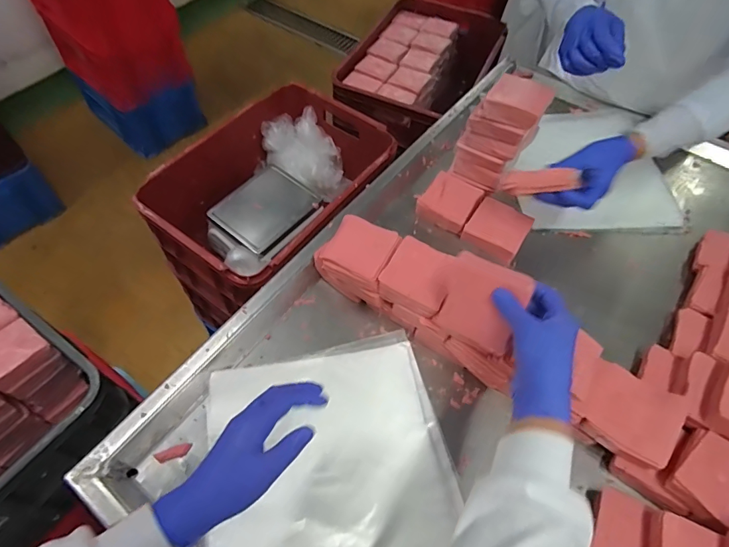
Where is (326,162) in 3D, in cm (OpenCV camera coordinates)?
(-10.0, -28.5, 112.6)

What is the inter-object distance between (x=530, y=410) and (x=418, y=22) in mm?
1328

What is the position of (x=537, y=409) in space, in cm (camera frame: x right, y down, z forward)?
(15.5, 12.3, 40.3)

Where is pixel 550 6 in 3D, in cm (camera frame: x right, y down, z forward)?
(35.1, -50.4, 84.6)

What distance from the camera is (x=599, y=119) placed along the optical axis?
0.944 metres

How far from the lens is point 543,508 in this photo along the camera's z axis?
0.336 m

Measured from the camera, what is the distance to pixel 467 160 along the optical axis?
0.770 m

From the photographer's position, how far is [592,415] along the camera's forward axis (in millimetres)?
560

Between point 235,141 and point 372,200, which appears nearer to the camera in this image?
point 372,200

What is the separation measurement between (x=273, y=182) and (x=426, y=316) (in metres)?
0.570

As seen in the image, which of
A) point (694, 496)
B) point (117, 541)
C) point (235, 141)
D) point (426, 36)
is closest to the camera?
point (117, 541)

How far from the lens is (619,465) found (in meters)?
0.540

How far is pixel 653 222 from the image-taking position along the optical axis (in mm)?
810

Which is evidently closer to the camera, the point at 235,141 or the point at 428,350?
the point at 428,350

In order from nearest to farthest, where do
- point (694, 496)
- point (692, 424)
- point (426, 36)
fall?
point (694, 496), point (692, 424), point (426, 36)

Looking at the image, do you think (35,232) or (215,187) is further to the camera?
(35,232)

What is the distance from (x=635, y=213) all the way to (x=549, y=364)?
21.81 inches

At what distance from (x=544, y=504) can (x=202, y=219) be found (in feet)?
3.252

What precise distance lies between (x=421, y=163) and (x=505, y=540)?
0.663m

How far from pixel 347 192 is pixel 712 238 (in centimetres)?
64.5

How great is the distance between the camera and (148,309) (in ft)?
6.330

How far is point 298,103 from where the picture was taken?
1.129 metres

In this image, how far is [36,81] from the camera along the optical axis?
2084mm
